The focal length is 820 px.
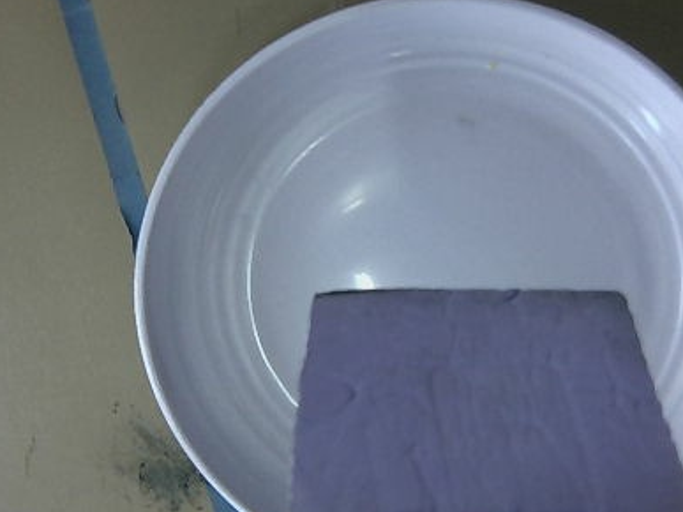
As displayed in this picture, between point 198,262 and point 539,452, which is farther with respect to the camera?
point 198,262

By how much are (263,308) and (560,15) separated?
135mm

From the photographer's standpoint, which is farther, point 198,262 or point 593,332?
point 198,262

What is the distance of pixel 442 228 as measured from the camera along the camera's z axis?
0.267 m

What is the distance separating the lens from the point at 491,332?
0.143 m

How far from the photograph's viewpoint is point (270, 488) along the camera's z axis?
287mm

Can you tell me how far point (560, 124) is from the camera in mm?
250

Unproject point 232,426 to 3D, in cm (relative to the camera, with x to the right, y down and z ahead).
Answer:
(-3.7, 5.8, 28.4)

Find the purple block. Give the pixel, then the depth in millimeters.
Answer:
(482, 444), 125 millimeters

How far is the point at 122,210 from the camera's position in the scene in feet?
0.928

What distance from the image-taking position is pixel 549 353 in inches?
5.42

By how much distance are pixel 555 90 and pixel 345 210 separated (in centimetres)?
7.7

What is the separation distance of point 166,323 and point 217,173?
5.2 centimetres

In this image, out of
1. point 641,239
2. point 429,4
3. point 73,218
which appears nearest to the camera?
point 429,4

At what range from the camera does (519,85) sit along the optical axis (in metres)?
0.246

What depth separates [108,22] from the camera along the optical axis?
26.4 cm

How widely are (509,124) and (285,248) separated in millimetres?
84

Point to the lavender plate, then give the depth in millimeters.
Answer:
[195,285], 270 millimeters

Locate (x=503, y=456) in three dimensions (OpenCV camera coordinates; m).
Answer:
(0.025, 0.030, 0.123)
